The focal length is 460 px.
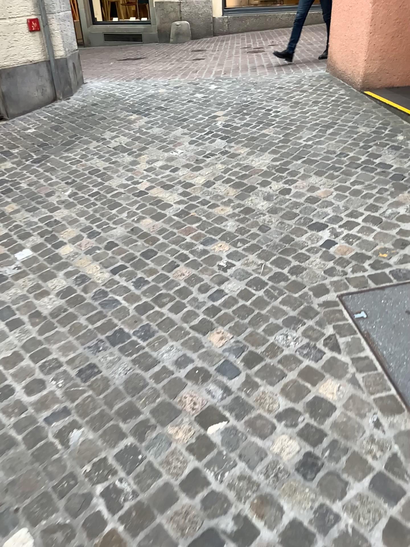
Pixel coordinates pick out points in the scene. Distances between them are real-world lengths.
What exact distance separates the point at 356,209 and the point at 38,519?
2.24 meters

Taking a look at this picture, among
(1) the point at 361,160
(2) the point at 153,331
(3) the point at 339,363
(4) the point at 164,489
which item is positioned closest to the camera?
(4) the point at 164,489

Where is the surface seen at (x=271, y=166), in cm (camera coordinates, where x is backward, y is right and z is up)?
(-338, 50, 75)

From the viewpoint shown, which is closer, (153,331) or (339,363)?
(339,363)

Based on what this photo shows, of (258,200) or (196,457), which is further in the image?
(258,200)

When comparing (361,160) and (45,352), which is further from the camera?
(361,160)

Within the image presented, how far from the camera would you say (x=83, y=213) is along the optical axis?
10.5 feet

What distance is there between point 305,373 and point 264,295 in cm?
52

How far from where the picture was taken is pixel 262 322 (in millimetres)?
2059

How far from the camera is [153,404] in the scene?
177 centimetres

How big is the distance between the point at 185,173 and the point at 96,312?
1.59 m

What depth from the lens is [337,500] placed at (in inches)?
54.2

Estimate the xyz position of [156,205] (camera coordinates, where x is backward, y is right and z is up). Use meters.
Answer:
(-3.14, -0.33, 0.43)

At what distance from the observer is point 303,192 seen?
118 inches

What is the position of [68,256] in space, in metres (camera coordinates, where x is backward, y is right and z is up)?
(-2.76, -0.82, 0.07)

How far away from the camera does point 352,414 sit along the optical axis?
1.61m

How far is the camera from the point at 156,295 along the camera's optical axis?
91.9 inches

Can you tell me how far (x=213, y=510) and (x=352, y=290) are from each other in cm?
119

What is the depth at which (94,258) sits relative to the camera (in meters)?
2.70

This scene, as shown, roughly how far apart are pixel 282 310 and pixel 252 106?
307 cm

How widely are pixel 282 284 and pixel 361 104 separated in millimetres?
2739

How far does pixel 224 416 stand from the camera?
1676mm

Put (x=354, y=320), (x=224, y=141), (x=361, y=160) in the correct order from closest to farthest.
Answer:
(x=354, y=320)
(x=361, y=160)
(x=224, y=141)
